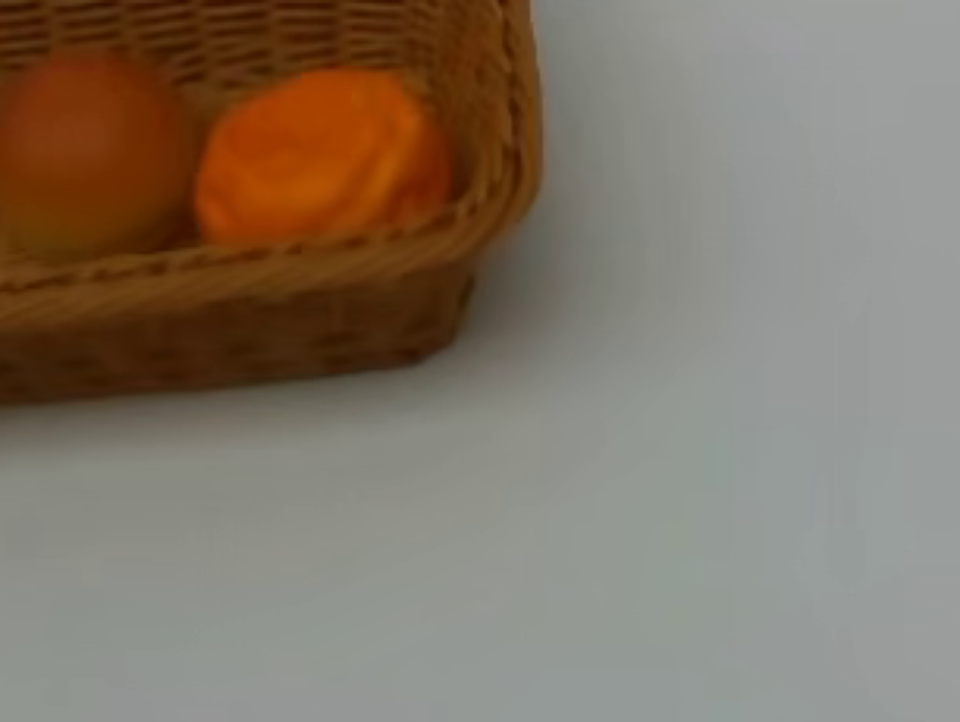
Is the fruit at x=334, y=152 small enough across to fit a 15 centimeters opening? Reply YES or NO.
YES.
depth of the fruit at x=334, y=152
Roughly 51.5 centimeters.
